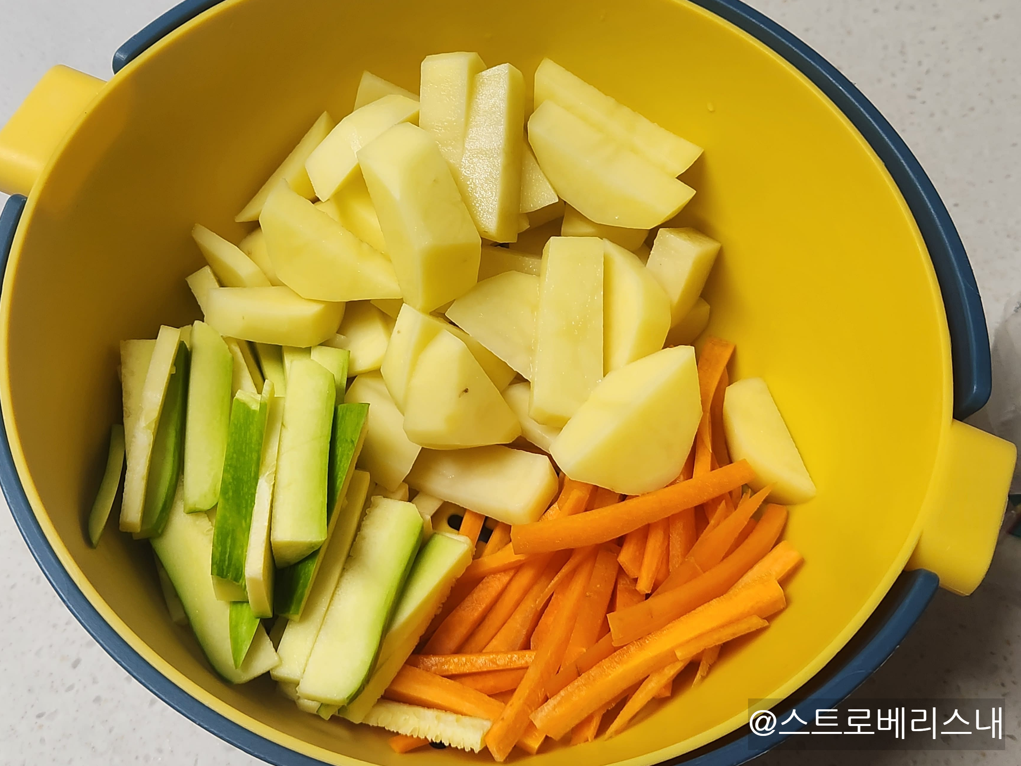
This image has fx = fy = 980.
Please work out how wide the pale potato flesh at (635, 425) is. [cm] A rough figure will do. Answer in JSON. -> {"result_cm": 3}
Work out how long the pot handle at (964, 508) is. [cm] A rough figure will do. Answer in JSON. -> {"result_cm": 4}
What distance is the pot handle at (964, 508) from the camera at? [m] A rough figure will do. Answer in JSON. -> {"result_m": 0.25}
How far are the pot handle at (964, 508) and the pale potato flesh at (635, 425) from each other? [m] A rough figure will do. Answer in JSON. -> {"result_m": 0.09}
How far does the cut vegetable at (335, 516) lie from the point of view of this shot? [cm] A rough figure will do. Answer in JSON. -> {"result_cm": 27}
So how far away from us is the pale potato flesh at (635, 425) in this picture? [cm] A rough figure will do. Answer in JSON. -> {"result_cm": 28}
